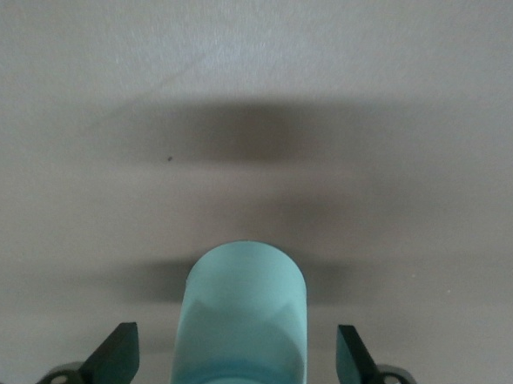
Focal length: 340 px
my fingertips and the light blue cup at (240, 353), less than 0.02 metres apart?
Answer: no
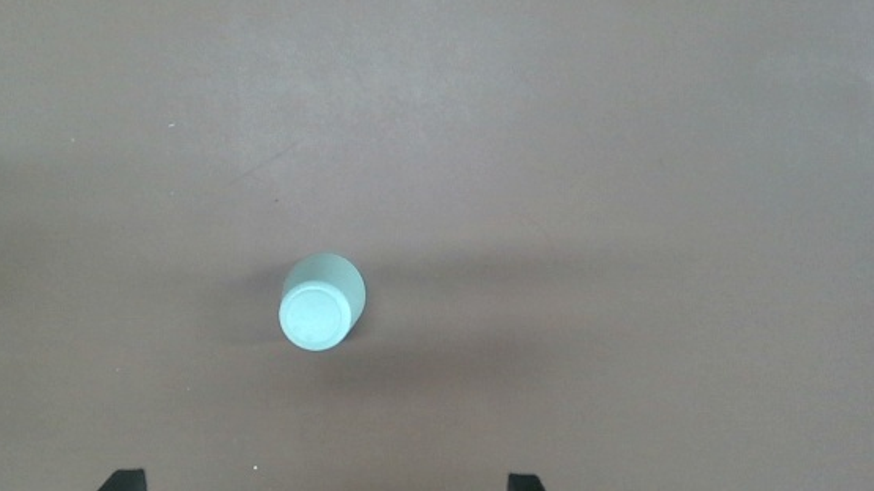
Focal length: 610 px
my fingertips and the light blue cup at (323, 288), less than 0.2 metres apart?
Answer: no
